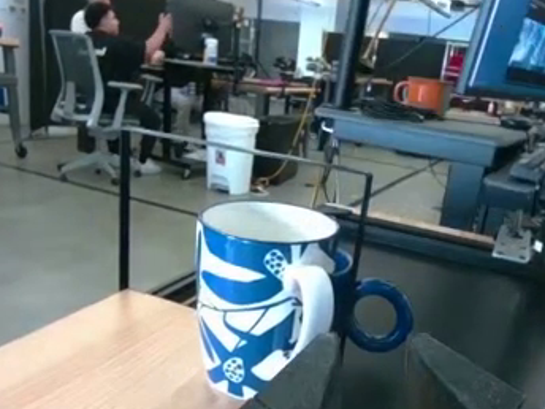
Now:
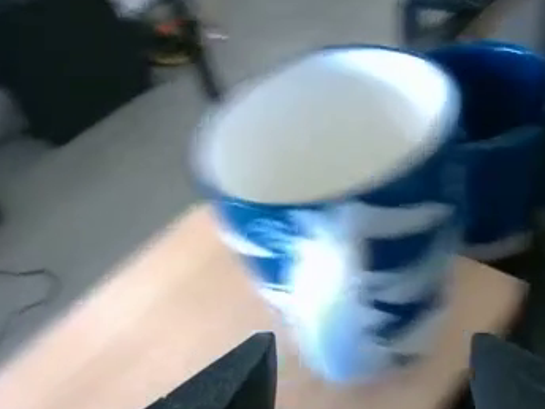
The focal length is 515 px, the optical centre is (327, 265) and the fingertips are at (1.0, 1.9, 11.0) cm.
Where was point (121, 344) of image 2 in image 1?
[42, 377]
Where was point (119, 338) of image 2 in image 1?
[37, 374]
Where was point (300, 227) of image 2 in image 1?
[291, 257]
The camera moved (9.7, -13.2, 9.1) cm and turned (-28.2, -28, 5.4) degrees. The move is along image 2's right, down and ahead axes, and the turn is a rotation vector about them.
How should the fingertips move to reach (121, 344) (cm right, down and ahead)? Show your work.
In image 1: (42, 377)
Lens distortion: small
Corrected for the turn = (42, 377) rotated by (28.2, 28, -5.4) degrees = (320, 128)
Disparity in y = 128 − 344 = -216 px
Pixels from centre = 128 − 265 = -137 px
Depth = (focal length × move down − pixels from centre × move ahead) ÷ disparity = (515 × (-13.2) − (-137) × 9.1) ÷ (-216) = (-6798 − (-1246.7)) ÷ (-216) = -5551.3 ÷ (-216) = 25.7 cm
Right of the camera = (x − centre x) × depth ÷ focal length = (121 − 327) × 25.7 ÷ 515 = -10.3 cm
Down from the camera = (y − centre y) × depth ÷ focal length = (344 − 265) × 25.7 ÷ 515 = 3.9 cm
Offset = (right, down, depth) − fingertips = (-10.3, 3.9, 25.7) − (1.0, 1.9, 11.0) = (-11.3, 2.0, 14.7) cm
Would closing now pinch that exact spot? no
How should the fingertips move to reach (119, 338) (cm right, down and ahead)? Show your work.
In image 1: (37, 374)
Lens distortion: small
Corrected for the turn = (37, 374) rotated by (28.2, 28, -5.4) degrees = (315, 125)
Disparity in y = 125 − 338 = -213 px
Pixels from centre = 125 − 265 = -140 px
Depth = (focal length × move down − pixels from centre × move ahead) ÷ disparity = (515 × (-13.2) − (-140) × 9.1) ÷ (-213) = (-6798 − (-1274)) ÷ (-213) = -5524 ÷ (-213) = 25.9 cm
Right of the camera = (x − centre x) × depth ÷ focal length = (119 − 327) × 25.9 ÷ 515 = -10.5 cm
Down from the camera = (y − centre y) × depth ÷ focal length = (338 − 265) × 25.9 ÷ 515 = 3.7 cm
Offset = (right, down, depth) − fingertips = (-10.5, 3.7, 25.9) − (1.0, 1.9, 11.0) = (-11.5, 1.8, 14.9) cm
Would closing now pinch that exact spot? no
